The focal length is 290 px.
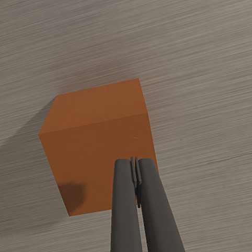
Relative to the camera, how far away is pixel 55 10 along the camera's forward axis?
0.159 m

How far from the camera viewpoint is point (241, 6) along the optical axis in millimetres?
162

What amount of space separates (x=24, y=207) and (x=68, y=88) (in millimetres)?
103

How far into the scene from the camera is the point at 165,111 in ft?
0.618

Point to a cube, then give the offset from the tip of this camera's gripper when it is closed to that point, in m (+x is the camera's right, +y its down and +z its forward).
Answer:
[95, 142], offset (-0.018, -0.011, 0.015)

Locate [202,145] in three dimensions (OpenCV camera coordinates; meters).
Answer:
(0.051, 0.013, 0.201)

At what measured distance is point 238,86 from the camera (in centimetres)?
18.3

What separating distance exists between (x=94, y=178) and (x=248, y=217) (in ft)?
0.480

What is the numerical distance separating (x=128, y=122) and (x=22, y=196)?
0.409ft

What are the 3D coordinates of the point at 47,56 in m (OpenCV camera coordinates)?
(-0.046, -0.041, 0.170)

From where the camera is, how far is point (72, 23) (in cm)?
16.2

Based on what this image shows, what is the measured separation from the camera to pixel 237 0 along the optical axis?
16.1cm

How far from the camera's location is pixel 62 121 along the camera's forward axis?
5.60 inches

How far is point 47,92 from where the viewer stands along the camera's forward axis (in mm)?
179
